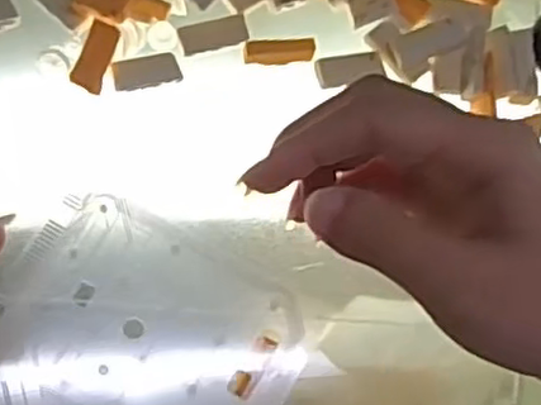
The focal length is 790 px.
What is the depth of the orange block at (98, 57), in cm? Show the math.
Endpoints: (108, 21), (82, 90)
Physical span ≈ 2.5 cm
Span in the image = √((108 - 82)² + (90 - 21)²) = 74 px
Depth = focal length · physical span / span in the image = 790 · 2.5 / 74 = 26.7 cm
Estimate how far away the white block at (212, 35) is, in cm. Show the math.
Endpoints: (179, 44), (247, 27)
Physical span ≈ 2.4 cm
Span in the image = √((247 - 179)² + (44 - 27)²) = 70 px
Depth = focal length · physical span / span in the image = 790 · 2.4 / 70 = 27.1 cm
